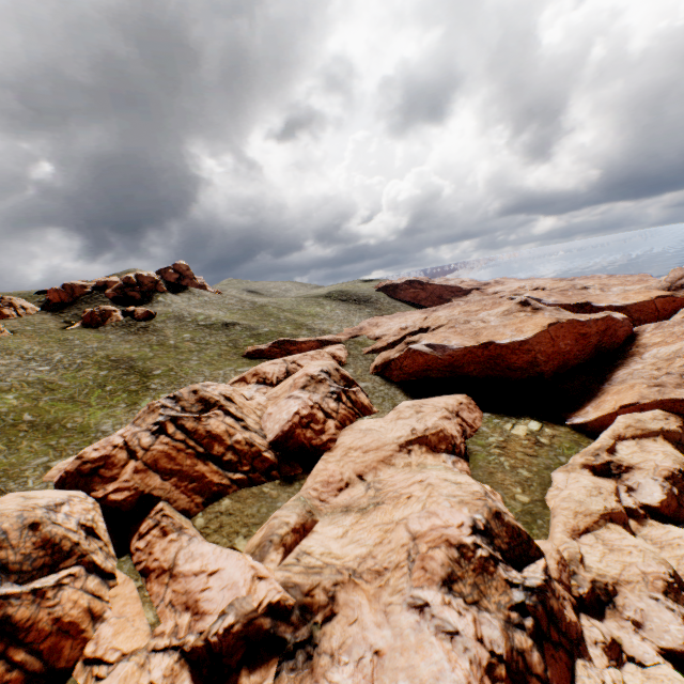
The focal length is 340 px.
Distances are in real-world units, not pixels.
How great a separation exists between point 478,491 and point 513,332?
33.7 meters

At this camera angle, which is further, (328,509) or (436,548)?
(328,509)

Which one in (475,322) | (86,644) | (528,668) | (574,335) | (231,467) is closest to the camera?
(528,668)

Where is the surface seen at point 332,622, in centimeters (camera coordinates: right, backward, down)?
(-50, -1897, 1556)

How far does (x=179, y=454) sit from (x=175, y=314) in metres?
47.7

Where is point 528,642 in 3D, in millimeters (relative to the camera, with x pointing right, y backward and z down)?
(8819, -16172, 14226)

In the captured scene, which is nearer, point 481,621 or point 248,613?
point 481,621

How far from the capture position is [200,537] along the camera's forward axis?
25.4 meters

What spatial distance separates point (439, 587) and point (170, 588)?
1675cm

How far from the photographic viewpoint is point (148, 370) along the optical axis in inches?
1978

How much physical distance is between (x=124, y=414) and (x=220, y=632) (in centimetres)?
3013

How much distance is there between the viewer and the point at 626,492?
1157 inches

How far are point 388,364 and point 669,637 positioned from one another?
38.2 m

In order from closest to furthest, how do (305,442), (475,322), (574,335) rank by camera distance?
1. (305,442)
2. (574,335)
3. (475,322)

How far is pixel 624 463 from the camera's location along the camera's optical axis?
31.0 metres

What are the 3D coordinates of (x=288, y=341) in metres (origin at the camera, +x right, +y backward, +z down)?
(-9.40, -59.56, -0.09)

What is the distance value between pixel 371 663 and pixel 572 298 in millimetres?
80187

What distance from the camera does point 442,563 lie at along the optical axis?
1873cm

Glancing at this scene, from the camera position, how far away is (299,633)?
18797 millimetres

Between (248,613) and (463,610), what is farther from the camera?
(248,613)

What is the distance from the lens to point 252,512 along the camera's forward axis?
28047 millimetres

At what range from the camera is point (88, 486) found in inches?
1059

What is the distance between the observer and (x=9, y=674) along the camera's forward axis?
637 inches
